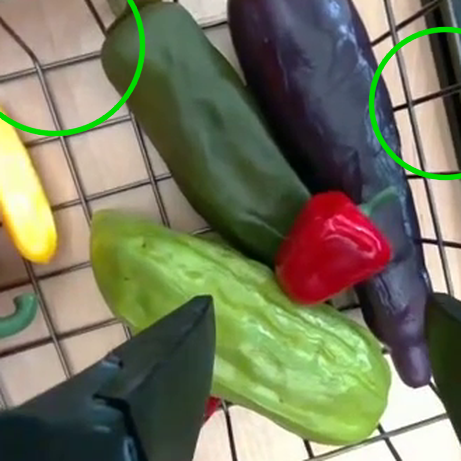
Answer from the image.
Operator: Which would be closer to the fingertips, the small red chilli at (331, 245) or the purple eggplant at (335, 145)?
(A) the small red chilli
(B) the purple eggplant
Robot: A
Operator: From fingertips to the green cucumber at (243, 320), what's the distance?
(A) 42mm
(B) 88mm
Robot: A
